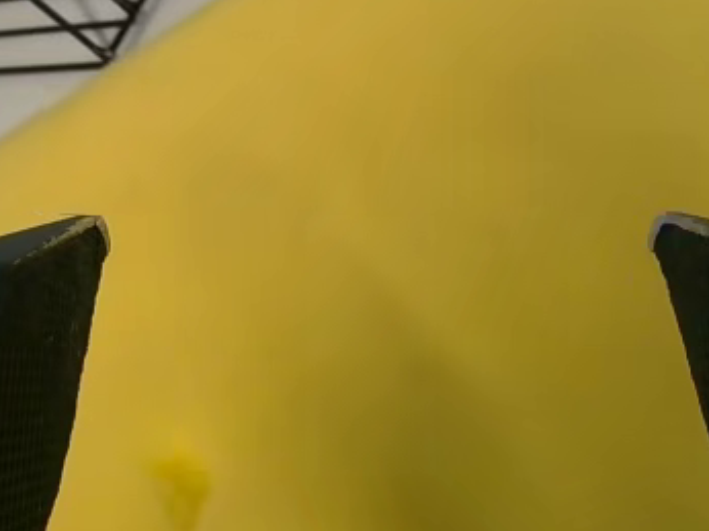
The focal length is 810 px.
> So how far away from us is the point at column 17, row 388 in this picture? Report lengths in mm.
73 millimetres
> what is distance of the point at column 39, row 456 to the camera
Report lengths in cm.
8.0 centimetres
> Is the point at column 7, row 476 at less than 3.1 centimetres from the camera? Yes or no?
no
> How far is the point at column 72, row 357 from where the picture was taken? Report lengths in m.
0.090 metres
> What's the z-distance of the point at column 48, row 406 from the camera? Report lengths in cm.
8.1 centimetres
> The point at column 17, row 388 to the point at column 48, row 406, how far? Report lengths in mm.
9 millimetres
